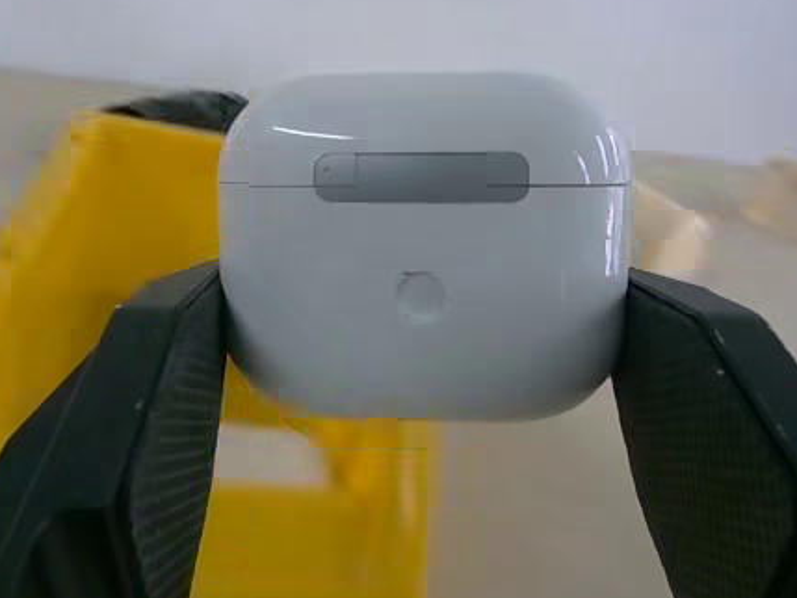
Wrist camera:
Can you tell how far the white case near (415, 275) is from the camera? Its depth is about 8.9 centimetres.
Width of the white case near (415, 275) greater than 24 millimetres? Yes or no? Yes.
